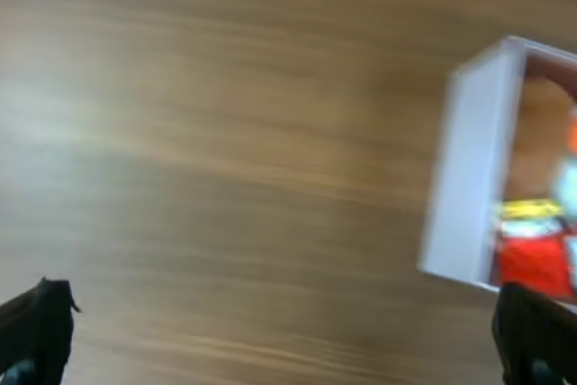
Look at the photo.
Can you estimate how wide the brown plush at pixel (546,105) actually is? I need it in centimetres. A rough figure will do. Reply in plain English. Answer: To fit around the brown plush at pixel (546,105), the fingers should spread 4 centimetres.
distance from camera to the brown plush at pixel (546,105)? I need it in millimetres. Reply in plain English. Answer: The brown plush at pixel (546,105) is at a depth of 342 millimetres.
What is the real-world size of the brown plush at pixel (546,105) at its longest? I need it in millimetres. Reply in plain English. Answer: Along its longest axis, the brown plush at pixel (546,105) measures 96 millimetres.
